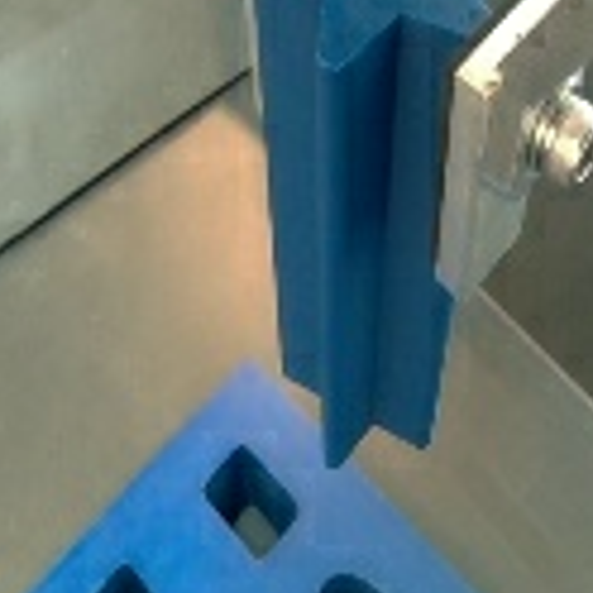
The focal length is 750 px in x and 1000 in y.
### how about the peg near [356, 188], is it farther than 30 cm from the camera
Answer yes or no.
No.

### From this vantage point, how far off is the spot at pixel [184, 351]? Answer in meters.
It's roughly 0.470 m from the lens.

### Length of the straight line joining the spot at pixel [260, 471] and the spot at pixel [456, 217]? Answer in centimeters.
Looks like 27.5 cm.

